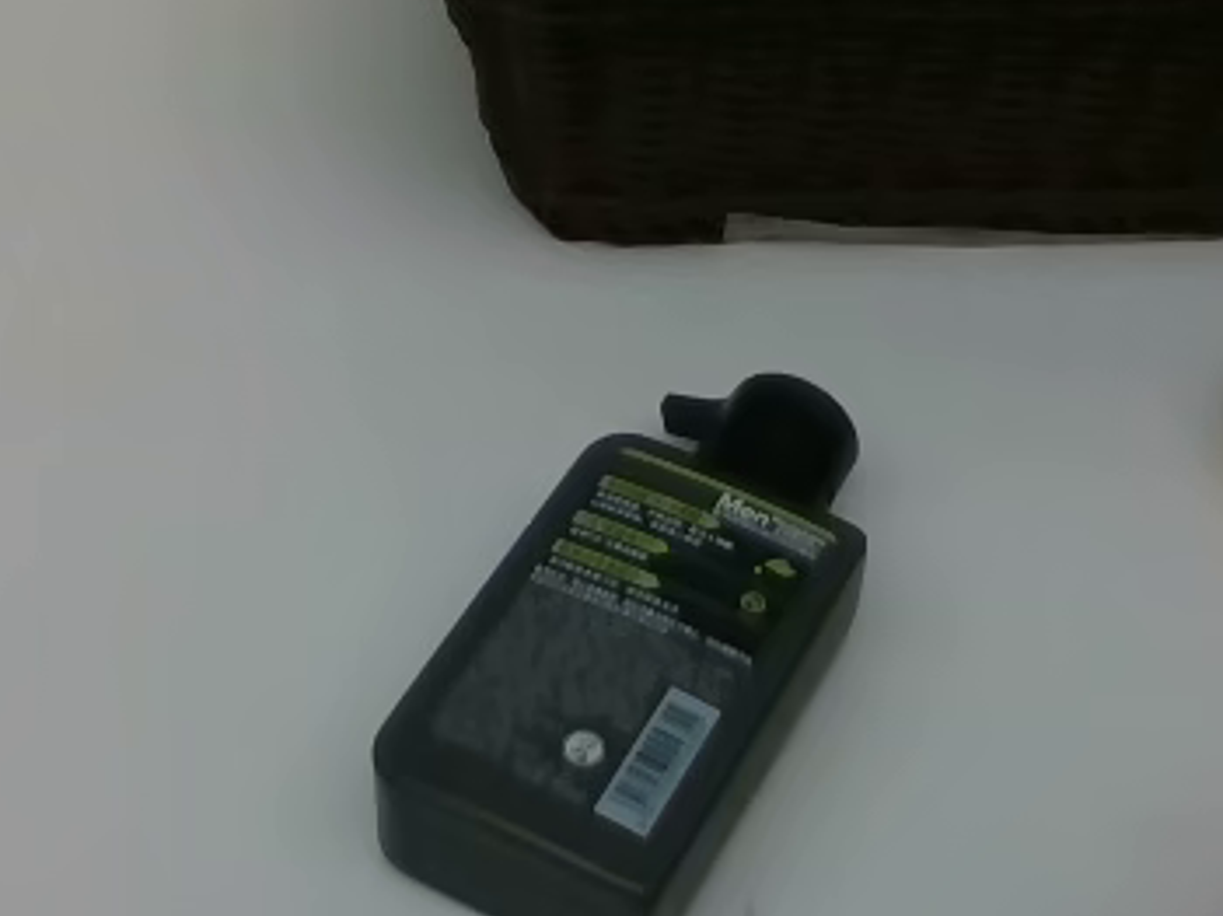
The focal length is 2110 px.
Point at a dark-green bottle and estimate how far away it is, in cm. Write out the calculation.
Pixel: (623, 687)
Edge pixels: (502, 568), (786, 733)
Apparent size = √((786 − 502)² + (733 − 568)²) = 328 px
Physical size ≈ 6.5 cm
Depth = focal length × physical size / apparent size = 2110 × 6.5 / 328 = 41.8 cm
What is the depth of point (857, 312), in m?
0.52
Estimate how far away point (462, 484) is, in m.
0.48
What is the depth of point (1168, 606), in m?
0.47
